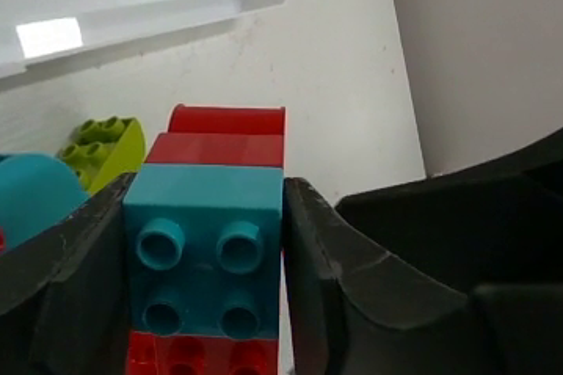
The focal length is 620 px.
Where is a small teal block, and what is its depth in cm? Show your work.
Location: (201, 222)
Edge pixels: (199, 335), (204, 166)
Apparent span = √((204 − 199)² + (335 − 166)²) = 169 px
Physical span ≈ 3.5 cm
Depth = focal length × physical span / apparent span = 620 × 3.5 / 169 = 12.8 cm
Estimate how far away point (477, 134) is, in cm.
69.9
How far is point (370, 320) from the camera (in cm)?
6.1
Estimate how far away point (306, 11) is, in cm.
49.3
